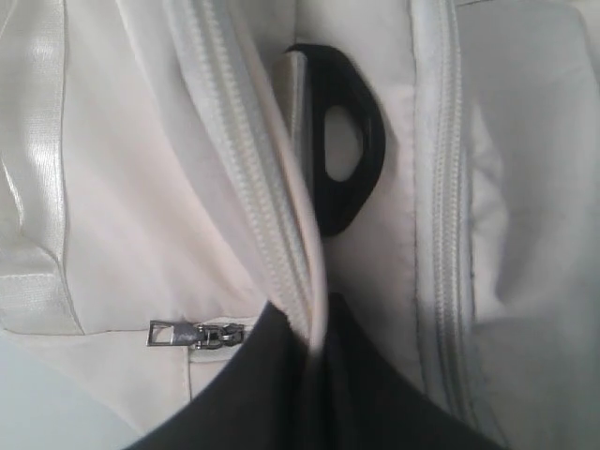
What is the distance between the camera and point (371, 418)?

66 millimetres

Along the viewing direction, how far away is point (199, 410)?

69 millimetres

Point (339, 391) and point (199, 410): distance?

23 millimetres

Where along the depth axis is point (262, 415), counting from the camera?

67 millimetres

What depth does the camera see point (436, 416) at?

66 millimetres

